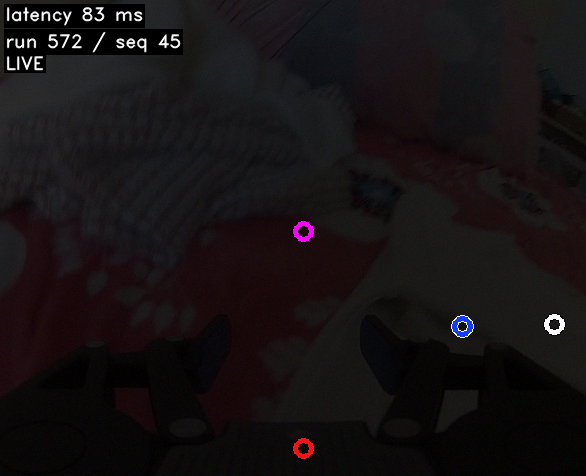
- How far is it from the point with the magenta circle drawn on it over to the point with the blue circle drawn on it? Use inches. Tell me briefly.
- ~6.3 in
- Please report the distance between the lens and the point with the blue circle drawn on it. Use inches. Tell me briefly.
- I'd estimate 9.3 in.
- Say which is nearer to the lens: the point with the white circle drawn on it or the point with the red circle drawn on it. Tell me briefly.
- The point with the red circle drawn on it is in front.
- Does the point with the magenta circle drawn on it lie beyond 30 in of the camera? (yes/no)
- no
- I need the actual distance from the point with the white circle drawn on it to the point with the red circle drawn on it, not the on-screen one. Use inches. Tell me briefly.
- About 13.1 in, straight-line.
